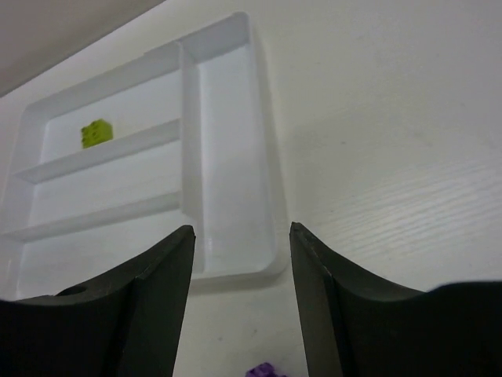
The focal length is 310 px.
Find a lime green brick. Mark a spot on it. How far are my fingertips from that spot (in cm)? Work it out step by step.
Where the fingertips would meet: pixel (241, 231), depth: about 14.9 cm
Lime green brick: pixel (98, 133), depth: about 36.9 cm
Forward = object depth - fingertip depth = 36.9 - 14.9 = 22.0 cm
Right of the fingertips: about -18.0 cm
Down from the fingertips: about -8.8 cm
Distance = sqrt(forward^2 + right^2 + down^2) = sqrt(22.0^2 + (-18.0)^2 + (-8.8)^2) = 29.8 cm
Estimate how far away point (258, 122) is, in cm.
31.8
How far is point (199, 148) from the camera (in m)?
0.330
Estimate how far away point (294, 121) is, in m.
0.306
